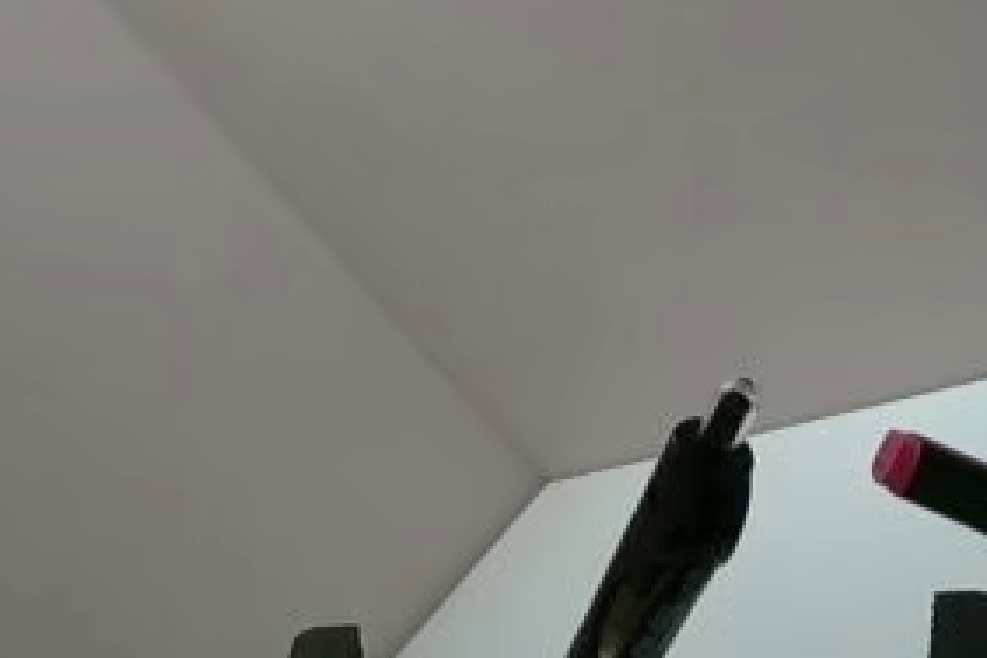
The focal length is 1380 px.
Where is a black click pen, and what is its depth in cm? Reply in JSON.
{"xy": [680, 533], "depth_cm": 19.4}
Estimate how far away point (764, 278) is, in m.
0.72
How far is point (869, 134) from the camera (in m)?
0.62
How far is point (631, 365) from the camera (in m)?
0.86
